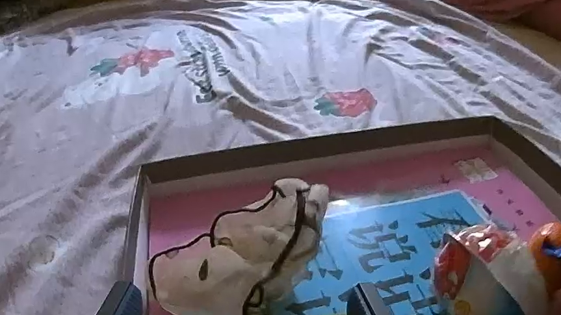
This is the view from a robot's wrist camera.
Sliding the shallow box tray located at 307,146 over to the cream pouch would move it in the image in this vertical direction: down.
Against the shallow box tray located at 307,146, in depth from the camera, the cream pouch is closer.
